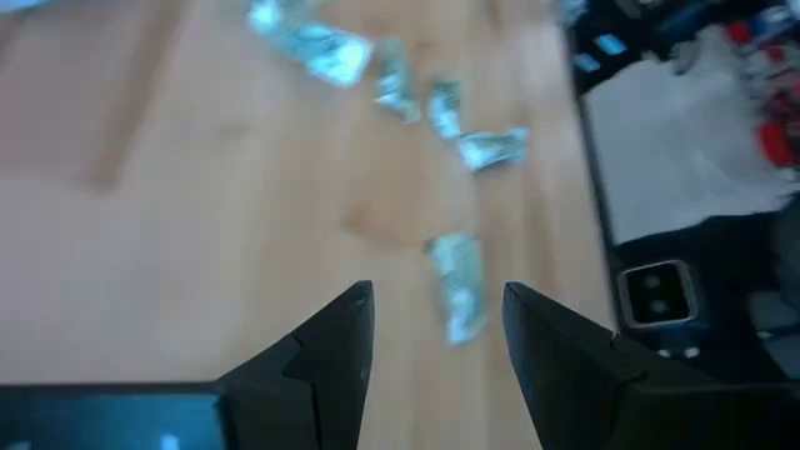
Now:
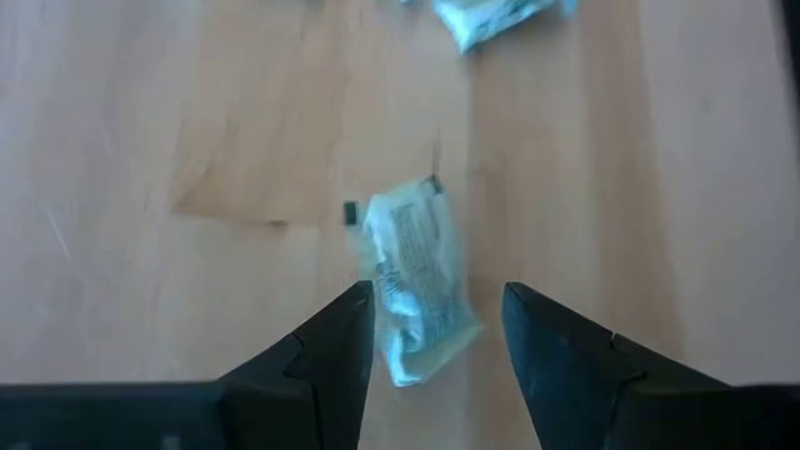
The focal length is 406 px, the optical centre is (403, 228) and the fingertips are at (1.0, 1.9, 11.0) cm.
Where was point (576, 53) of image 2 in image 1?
[518, 181]
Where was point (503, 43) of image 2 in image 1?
[488, 169]
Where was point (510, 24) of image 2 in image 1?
[495, 161]
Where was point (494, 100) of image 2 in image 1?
[486, 199]
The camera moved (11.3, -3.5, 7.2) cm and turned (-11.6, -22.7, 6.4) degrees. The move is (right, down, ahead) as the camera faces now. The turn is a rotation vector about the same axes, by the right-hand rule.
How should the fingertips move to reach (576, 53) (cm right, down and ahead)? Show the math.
Match in image 1: (518, 181)
Lens distortion: small
Without the rotation = (518, 181) rotated by (11.6, 22.7, -6.4) degrees = (726, 44)
Parallax in x = 726 - 576 = 150 px
Pixels from centre = 726 - 403 = 323 px
Depth = (focal length * move right - pixels from centre * move ahead) / parallax = (406 * 11.3 - 323 * 7.2) / 150 = (4587.8 - 2325.6) / 150 = 2262.2 / 150 = 15.1 cm
Right of the camera = (x - centre x) * depth / focal length = (576 - 403) * 15.1 / 406 = 6.4 cm
Down from the camera = (y - centre y) * depth / focal length = (53 - 228) * 15.1 / 406 = -6.5 cm
From the fingertips = (right, down, depth) - fingertips = (6.4, -6.5, 15.1) - (1.0, 1.9, 11.0) = (5.4, -8.4, 4.1) cm
Is that point where the fingertips would close? no
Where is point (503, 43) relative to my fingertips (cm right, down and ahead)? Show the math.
Match in image 1: (488, 169)
Lens distortion: small
Without the rotation = (488, 169) rotated by (11.6, 22.7, -6.4) degrees = (680, 38)
Parallax in x = 680 - 503 = 177 px
Pixels from centre = 680 - 403 = 277 px
Depth = (focal length * move right - pixels from centre * move ahead) / parallax = (406 * 11.3 - 277 * 7.2) / 177 = (4587.8 - 1994.4) / 177 = 2593.4 / 177 = 14.7 cm
Right of the camera = (x - centre x) * depth / focal length = (503 - 403) * 14.7 / 406 = 3.6 cm
Down from the camera = (y - centre y) * depth / focal length = (43 - 228) * 14.7 / 406 = -6.7 cm
From the fingertips = (right, down, depth) - fingertips = (3.6, -6.7, 14.7) - (1.0, 1.9, 11.0) = (2.6, -8.6, 3.7) cm
Is that point where the fingertips would close? no
